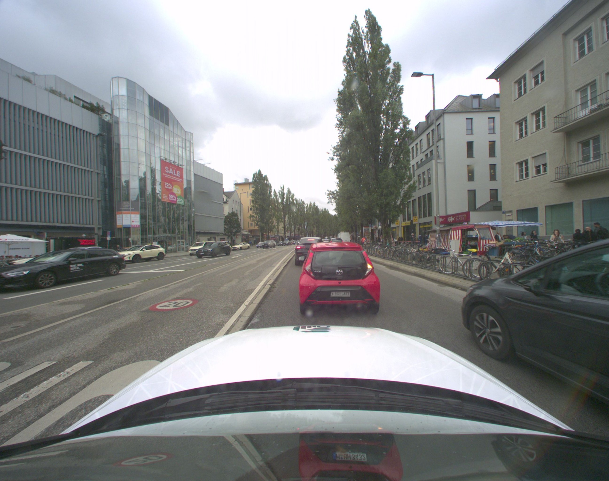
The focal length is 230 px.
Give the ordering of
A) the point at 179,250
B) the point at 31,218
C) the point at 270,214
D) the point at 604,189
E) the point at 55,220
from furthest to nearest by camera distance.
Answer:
the point at 270,214 → the point at 179,250 → the point at 55,220 → the point at 31,218 → the point at 604,189

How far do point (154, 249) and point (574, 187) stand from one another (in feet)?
119

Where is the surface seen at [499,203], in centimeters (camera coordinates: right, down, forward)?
(2413, -446, 2885)

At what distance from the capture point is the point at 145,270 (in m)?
13.7

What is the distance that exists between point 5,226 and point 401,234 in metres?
55.6

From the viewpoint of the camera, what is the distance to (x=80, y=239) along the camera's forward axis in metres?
27.1

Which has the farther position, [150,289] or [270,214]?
[270,214]

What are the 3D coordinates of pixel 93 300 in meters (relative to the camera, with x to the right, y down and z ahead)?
(-5.54, 1.56, 5.86)

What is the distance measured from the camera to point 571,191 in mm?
17562

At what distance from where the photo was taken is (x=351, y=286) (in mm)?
4502

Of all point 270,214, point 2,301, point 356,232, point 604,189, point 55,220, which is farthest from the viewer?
point 270,214

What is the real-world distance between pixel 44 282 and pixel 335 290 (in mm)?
11366

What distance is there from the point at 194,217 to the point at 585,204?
167 feet

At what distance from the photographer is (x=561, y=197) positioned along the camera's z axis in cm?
1824

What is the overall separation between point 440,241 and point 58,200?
43697 millimetres

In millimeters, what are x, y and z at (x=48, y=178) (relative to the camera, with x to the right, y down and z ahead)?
(-32433, -7415, 28427)

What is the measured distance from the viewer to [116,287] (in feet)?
25.4

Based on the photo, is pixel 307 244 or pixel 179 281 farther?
pixel 307 244

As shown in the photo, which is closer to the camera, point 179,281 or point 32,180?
point 179,281

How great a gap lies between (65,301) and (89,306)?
44.0 inches

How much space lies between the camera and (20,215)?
25523 mm

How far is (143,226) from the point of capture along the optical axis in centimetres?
3490

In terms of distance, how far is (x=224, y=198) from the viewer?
76400 millimetres
